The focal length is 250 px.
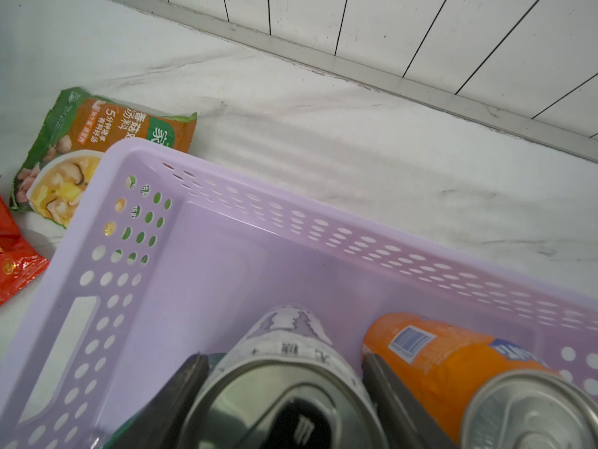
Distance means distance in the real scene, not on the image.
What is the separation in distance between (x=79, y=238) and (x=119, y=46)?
233mm

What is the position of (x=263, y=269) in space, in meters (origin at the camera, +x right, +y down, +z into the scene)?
(-0.031, 0.035, 0.210)

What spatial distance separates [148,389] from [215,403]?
179 mm

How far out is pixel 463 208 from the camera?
23.2cm

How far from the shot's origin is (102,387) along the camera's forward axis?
0.185 m

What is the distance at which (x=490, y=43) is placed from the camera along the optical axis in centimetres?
22.9

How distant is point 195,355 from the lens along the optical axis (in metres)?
0.090

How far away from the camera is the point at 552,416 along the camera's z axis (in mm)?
93

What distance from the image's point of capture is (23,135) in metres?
0.229

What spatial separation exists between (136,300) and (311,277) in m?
0.143

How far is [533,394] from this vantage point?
0.094 m

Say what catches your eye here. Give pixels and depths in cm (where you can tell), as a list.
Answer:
- silver-white can [286,341]
- orange can [441,350]: 12.2 cm

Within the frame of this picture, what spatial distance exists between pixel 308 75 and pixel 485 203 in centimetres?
20.2

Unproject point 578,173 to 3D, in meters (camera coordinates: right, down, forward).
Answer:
(0.256, -0.044, 0.244)

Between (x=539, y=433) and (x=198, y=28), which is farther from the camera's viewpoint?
(x=198, y=28)

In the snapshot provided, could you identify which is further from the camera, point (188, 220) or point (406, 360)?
point (188, 220)

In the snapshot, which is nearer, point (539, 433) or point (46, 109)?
point (539, 433)

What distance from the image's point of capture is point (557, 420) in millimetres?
93
